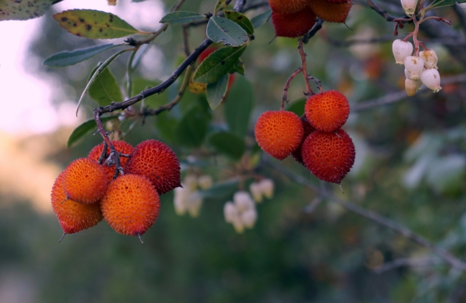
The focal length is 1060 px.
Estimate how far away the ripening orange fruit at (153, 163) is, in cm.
38.7
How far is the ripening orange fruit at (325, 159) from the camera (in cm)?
39.2
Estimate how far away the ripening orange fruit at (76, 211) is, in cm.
38.1
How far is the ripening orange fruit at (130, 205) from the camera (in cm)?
37.2
